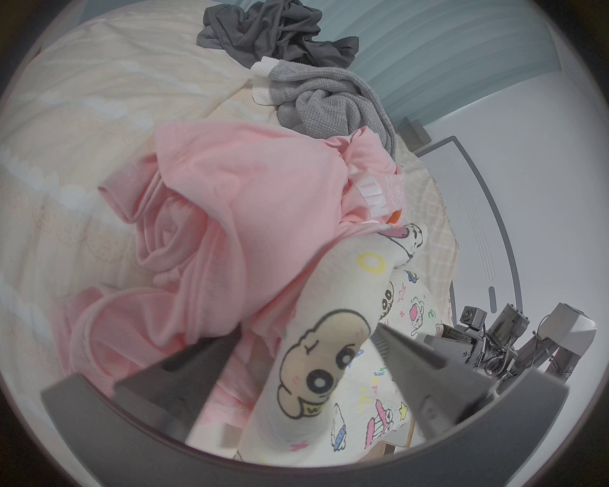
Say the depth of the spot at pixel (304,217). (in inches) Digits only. 3.6
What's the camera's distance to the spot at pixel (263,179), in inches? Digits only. 3.4
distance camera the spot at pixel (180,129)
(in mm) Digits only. 69
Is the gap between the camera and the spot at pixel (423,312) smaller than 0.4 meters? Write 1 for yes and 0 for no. 1
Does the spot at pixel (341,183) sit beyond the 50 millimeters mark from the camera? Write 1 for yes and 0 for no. 1
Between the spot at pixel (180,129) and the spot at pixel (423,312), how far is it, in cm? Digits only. 31.5
